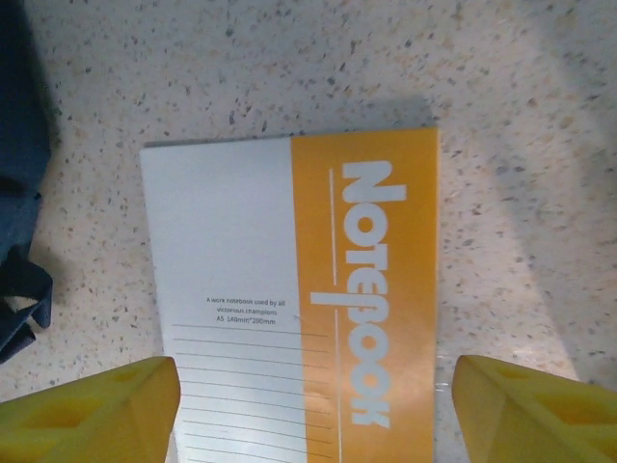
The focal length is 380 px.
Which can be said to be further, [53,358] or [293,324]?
[53,358]

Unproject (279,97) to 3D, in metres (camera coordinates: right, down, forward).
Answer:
(-0.013, -0.060, 0.163)

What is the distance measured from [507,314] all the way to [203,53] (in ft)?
0.569

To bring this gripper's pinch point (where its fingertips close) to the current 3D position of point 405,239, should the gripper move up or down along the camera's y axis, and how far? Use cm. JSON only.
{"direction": "up", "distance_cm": 3.3}

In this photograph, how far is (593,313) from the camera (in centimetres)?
14.7

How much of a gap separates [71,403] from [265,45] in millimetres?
147

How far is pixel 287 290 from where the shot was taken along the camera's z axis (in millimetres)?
177

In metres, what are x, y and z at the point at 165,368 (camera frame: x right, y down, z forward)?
(-0.033, 0.030, 0.085)

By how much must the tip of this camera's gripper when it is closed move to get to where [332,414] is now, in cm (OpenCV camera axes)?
(0.9, 5.2, 8.9)

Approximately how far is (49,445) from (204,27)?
0.166m

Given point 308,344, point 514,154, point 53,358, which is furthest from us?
point 53,358

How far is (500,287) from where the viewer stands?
0.506 feet

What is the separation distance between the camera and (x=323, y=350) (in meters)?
0.177

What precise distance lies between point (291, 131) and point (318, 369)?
4.38 inches

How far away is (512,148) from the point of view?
14.4cm

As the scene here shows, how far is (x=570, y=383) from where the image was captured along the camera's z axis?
0.239 ft

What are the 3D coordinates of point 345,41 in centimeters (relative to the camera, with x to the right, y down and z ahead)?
(1.5, -7.9, 15.2)

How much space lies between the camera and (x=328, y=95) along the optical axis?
158 mm

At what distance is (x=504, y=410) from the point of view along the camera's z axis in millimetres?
70

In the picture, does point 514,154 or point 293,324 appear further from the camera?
point 293,324

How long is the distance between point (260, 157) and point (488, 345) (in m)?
0.128

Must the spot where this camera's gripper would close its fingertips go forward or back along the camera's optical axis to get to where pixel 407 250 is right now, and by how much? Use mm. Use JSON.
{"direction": "forward", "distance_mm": 67}

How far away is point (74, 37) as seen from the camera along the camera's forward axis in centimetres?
18.3

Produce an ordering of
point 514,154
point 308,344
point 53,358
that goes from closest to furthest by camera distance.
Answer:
point 514,154 → point 308,344 → point 53,358

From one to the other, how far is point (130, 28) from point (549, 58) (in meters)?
0.179

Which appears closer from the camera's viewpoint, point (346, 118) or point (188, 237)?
point (346, 118)

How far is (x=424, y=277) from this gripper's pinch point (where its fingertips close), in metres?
0.083
